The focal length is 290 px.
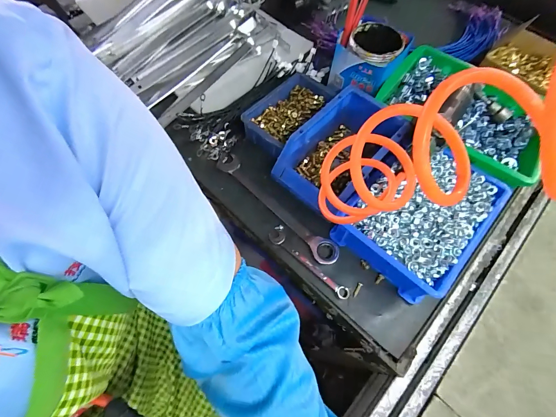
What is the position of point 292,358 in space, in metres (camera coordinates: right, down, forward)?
(0.013, 0.135, 0.262)

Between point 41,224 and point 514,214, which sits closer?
point 41,224

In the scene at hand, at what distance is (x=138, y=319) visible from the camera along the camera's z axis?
1.347ft

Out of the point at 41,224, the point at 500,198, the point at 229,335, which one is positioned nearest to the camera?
the point at 41,224

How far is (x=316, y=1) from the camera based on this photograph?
591mm

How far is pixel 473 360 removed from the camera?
362 millimetres

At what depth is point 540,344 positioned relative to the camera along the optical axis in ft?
1.219

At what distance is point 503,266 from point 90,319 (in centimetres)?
49.9

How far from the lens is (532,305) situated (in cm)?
39.4

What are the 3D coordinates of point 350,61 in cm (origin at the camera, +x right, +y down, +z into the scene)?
(11.1, -22.8, 45.1)

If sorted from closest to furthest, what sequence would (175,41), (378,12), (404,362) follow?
(404,362)
(175,41)
(378,12)

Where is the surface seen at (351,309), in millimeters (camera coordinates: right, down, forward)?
(93, 128, 372)

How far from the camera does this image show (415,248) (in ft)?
1.146

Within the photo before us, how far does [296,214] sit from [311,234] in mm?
38

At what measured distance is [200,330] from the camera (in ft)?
0.781

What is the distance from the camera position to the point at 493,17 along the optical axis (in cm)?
61.9

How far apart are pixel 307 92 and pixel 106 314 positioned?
42.2 cm

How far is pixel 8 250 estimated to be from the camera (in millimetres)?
142

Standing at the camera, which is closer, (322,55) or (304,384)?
(304,384)

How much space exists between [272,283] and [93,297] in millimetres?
150

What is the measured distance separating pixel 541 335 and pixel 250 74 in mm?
611

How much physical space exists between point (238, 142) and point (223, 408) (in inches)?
14.04

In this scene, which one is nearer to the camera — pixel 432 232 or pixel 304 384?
pixel 304 384
